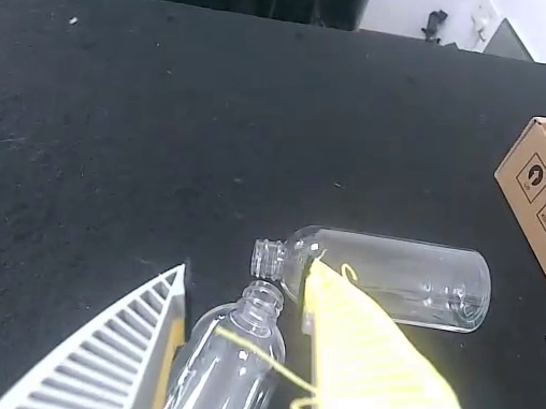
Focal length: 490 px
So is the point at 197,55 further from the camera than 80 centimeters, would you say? No
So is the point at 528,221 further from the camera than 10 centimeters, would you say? Yes
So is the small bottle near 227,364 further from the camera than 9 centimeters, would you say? Yes
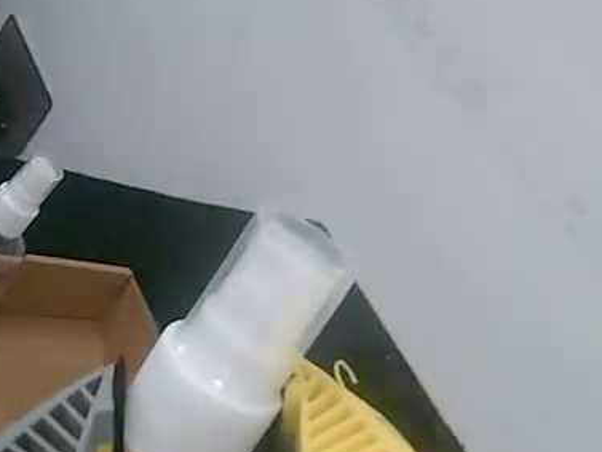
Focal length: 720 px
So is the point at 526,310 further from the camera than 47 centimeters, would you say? Yes
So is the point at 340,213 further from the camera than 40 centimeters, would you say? Yes
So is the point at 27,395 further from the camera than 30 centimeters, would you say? Yes
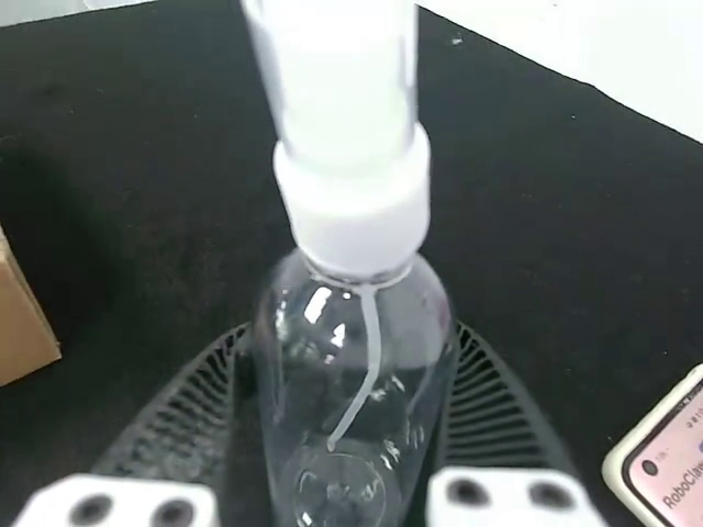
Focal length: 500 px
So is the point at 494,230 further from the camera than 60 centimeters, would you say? No
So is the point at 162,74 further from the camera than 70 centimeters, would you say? No
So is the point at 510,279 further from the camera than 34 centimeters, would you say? No
